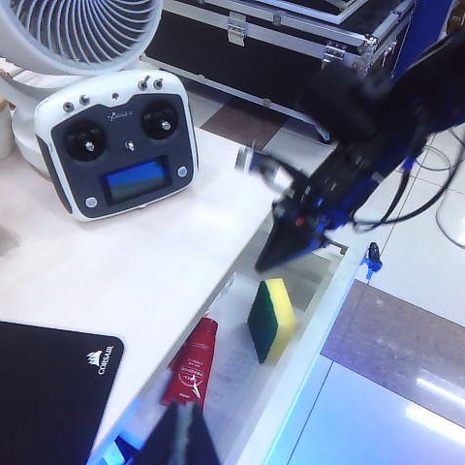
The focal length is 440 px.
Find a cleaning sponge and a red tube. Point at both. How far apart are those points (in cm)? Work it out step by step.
Cleaning sponge: at (271, 320), depth ≈ 53.7 cm
Red tube: at (187, 387), depth ≈ 56.0 cm
Gap across the image ≈ 13.8 cm
Depth gap = 56.0 − 53.7 = 2.3 cm
Distance = √(gap across the image² + depth gap²) = √(13.8² + 2.3²) = 14.0 cm
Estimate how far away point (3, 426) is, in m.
0.386
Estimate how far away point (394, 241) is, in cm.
157.0
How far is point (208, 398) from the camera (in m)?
0.562
